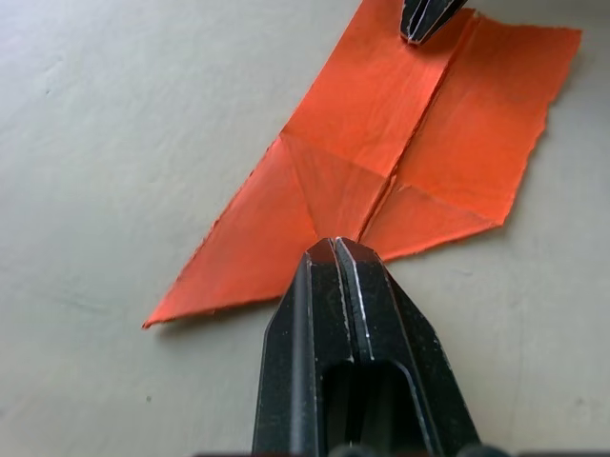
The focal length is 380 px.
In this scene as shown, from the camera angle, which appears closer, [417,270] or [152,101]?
[417,270]

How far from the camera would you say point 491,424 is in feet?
0.304

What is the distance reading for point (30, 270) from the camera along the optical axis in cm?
11.1

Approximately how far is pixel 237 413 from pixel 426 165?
3.49 inches

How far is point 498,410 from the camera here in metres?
0.094

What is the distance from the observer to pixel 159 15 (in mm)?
151

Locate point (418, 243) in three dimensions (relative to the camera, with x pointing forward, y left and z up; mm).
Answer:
(109, -33, -5)

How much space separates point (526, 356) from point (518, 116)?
7.7 centimetres

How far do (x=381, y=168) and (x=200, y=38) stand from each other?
0.089 meters

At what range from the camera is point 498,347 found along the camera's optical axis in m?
0.099

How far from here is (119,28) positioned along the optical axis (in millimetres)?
149

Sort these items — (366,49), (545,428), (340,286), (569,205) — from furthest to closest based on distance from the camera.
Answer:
(366,49)
(569,205)
(545,428)
(340,286)

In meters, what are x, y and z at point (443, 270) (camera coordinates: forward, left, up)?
(0.107, -0.040, -0.013)

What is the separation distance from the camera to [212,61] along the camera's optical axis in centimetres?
14.0

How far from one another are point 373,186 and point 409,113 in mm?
30

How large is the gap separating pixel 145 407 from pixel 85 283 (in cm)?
4.0

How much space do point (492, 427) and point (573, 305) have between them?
0.041 metres

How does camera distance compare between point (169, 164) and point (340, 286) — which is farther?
point (169, 164)

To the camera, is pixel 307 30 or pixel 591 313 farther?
pixel 307 30

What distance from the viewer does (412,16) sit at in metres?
0.128

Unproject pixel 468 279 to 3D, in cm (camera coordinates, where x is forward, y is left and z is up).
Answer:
(10.6, -4.6, -1.5)

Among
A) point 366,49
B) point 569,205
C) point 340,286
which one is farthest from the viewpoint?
point 366,49

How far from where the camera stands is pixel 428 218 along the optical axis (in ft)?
0.366
